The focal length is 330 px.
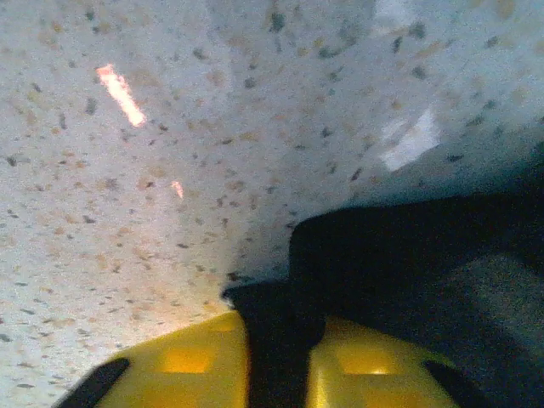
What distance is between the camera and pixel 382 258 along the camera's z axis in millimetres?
74

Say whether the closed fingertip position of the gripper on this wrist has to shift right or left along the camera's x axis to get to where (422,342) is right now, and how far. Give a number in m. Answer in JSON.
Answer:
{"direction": "right", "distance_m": 0.039}

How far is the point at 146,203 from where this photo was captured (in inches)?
2.96

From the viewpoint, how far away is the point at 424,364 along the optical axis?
0.062 m

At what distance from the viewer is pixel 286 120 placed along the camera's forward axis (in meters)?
0.065

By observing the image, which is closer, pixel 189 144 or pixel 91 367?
pixel 189 144

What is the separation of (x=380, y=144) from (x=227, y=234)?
0.040 metres

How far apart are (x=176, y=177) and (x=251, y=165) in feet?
0.055

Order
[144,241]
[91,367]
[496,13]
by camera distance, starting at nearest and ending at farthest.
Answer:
1. [496,13]
2. [144,241]
3. [91,367]

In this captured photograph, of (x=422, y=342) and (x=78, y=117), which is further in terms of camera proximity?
(x=422, y=342)

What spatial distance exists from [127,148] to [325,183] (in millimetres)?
43

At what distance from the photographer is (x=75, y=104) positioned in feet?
0.213

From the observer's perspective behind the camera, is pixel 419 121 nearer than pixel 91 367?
Yes

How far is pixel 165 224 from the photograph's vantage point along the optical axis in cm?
7.8

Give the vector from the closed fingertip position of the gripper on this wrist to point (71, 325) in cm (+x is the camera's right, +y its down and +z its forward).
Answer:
(-6.0, 0.1, 0.2)

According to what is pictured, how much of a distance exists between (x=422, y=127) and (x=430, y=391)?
4.8 centimetres

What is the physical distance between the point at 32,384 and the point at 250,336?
86 millimetres

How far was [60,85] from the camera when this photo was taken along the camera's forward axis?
63mm

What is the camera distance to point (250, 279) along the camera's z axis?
0.278 feet

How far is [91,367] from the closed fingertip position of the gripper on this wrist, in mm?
63

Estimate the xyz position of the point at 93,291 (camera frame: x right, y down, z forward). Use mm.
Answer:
(-48, 24, 88)

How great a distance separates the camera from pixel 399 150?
0.067m

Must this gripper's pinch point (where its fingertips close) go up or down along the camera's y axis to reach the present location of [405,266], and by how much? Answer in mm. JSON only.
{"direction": "up", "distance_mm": 20}

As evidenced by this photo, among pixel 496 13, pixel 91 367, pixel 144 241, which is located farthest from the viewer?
pixel 91 367

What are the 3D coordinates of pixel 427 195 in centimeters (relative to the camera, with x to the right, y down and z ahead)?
(3.4, -0.2, 7.2)

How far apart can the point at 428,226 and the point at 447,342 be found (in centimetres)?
3.8

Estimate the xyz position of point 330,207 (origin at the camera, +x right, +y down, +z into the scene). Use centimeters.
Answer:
(1.3, 0.1, 7.4)
